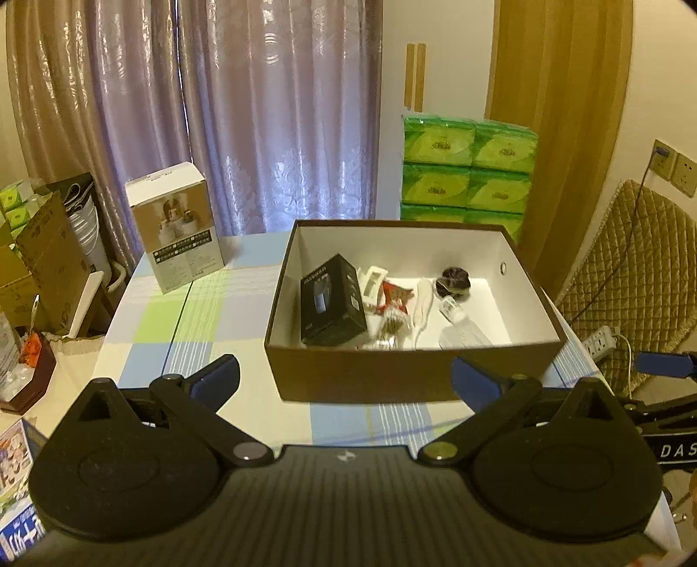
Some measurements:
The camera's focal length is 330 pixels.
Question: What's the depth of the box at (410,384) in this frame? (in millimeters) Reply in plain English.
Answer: The box at (410,384) has a depth from the camera of 347 millimeters.

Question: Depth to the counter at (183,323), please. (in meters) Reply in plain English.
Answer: The z-distance from the camera to the counter at (183,323) is 0.472 meters.

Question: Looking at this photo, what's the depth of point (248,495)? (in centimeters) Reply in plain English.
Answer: The estimated depth of point (248,495) from the camera is 4.6 centimeters.

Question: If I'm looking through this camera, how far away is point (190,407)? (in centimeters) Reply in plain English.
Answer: Seen from the camera, point (190,407) lies at a depth of 7.1 centimeters.

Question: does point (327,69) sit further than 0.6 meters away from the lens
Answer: Yes

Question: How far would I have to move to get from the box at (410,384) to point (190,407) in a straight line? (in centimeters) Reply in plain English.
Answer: A string stretched from the box at (410,384) to point (190,407) would measure 30.7 centimeters.

